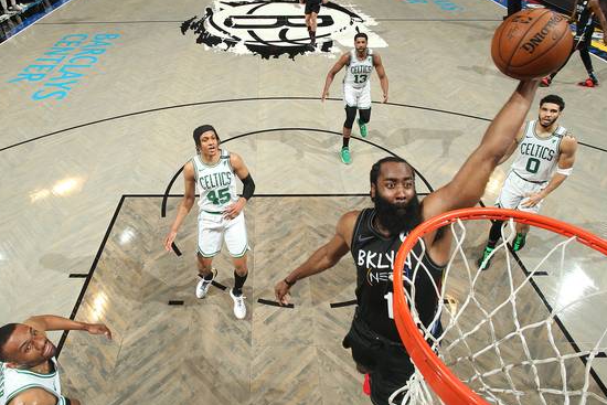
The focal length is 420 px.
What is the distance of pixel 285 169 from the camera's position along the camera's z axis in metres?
5.93

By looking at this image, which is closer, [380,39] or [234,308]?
[234,308]

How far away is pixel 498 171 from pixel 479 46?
5.46m

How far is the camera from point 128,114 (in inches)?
287

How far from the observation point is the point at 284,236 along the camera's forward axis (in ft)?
15.8

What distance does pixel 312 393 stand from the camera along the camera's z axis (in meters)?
3.41

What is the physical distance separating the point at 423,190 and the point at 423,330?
3.36m

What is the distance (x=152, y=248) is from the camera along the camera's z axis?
15.3 ft

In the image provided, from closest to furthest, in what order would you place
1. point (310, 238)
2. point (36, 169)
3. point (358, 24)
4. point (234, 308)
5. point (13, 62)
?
point (234, 308), point (310, 238), point (36, 169), point (13, 62), point (358, 24)

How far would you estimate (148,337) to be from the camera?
12.5 feet

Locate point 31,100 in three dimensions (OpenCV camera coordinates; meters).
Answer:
(-5.11, -1.91, 7.70)

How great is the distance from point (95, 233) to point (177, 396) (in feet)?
7.86

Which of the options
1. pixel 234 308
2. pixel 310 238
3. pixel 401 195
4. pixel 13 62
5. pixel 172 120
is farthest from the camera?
pixel 13 62

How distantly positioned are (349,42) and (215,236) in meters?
7.98

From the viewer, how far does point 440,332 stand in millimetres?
3284

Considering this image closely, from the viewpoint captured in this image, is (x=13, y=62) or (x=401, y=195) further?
(x=13, y=62)

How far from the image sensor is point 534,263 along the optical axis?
15.1 feet

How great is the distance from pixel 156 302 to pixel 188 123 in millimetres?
3744

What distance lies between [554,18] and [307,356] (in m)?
3.02

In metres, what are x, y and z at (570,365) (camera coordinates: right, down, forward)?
(2.27, 1.39, 3.62)

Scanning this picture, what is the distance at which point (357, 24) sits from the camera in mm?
11398

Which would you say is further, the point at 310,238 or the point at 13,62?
the point at 13,62

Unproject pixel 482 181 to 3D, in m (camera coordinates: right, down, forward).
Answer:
(0.84, -0.10, 1.97)
